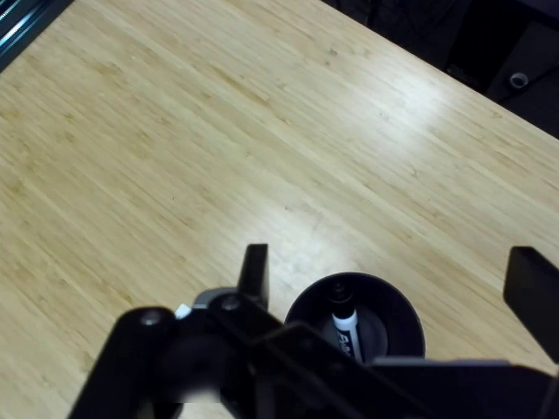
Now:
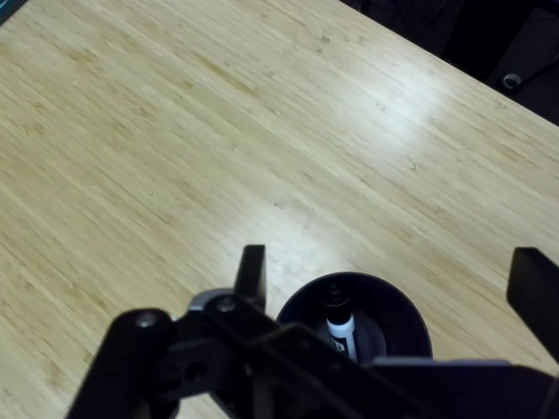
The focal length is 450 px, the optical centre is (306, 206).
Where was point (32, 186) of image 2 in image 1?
[64, 191]
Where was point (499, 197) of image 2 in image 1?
[493, 201]
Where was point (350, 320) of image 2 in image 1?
[353, 315]
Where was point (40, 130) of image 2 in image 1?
[71, 139]
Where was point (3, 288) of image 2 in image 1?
[40, 284]
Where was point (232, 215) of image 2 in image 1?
[247, 218]
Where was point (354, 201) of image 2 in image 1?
[359, 205]
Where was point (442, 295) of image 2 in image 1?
[439, 292]
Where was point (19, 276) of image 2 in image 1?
[54, 273]
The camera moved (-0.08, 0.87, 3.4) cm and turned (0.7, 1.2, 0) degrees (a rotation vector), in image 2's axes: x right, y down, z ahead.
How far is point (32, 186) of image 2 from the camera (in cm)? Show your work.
Match in image 1: (64, 191)
Lens distortion: small
Without the rotation = (64, 191) rotated by (-0.7, -1.2, 0) degrees = (52, 196)
Shift in x = 52 - 32 = 20 px
Pixels from centre = 52 - 306 = -254 px
Depth = (focal length × move right - pixels from centre × move ahead) / shift = (450 × (-0.08) - (-254) × 3.4) / 20 = (-36 - (-863.6)) / 20 = 827.6 / 20 = 41.4 cm
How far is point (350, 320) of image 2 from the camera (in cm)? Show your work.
Match in image 1: (353, 315)
Lens distortion: small
Without the rotation = (353, 315) rotated by (-0.7, -1.2, 0) degrees = (344, 321)
Shift in x = 344 - 350 = -6 px, too small to triangulate
Depth by eye ≈ 27.9 cm
